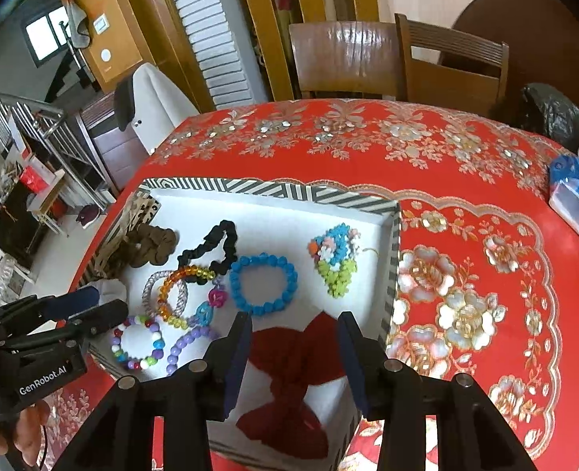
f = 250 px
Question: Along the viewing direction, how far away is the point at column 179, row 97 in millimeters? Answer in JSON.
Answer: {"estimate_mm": 663}

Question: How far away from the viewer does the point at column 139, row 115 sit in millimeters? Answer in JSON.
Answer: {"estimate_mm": 639}

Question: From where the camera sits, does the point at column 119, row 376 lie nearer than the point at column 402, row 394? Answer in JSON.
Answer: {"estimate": false}

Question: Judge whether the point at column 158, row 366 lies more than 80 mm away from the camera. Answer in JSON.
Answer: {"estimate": true}

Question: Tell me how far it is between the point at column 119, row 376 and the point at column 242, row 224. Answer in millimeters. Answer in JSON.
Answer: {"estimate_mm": 197}

